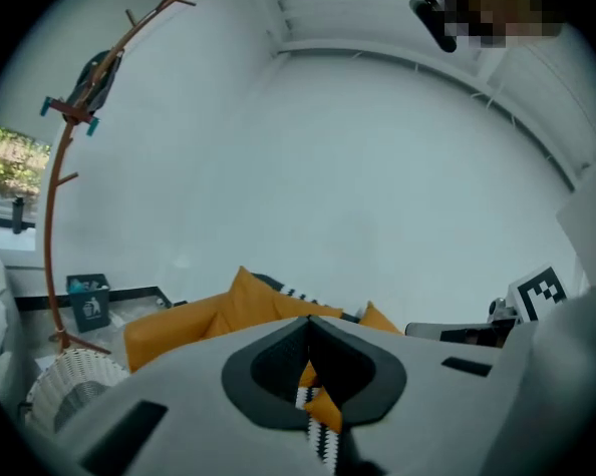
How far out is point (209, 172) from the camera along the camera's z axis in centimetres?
103.0

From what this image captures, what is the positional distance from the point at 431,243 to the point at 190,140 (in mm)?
1684

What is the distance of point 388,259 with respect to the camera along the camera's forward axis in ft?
2.474

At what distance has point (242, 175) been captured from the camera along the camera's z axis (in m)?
0.982

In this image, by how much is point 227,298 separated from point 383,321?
696 millimetres

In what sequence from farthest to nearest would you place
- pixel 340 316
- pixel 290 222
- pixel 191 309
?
1. pixel 290 222
2. pixel 340 316
3. pixel 191 309

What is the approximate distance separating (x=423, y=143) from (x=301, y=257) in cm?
108.6

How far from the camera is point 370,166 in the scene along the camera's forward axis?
0.807 m

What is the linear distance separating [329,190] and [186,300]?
130.3 centimetres

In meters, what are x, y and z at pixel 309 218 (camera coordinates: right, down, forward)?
(0.067, -0.111, 0.875)

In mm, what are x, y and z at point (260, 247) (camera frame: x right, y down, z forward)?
(-233, 56, 923)

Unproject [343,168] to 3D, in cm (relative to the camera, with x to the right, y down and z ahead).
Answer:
(27.2, -41.7, 84.5)

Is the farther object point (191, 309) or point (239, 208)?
point (239, 208)

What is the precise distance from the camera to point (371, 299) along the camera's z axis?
2.466ft

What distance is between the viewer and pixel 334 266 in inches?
32.37

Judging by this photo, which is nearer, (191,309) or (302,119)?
(191,309)

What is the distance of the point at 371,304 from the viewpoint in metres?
0.655

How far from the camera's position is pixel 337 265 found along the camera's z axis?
0.819 metres

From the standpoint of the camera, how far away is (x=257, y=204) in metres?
0.946

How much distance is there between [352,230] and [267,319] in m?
0.619

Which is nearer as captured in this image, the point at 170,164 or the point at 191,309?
the point at 191,309

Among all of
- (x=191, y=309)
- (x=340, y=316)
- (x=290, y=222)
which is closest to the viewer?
(x=191, y=309)

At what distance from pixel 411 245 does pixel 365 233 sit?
0.277 m
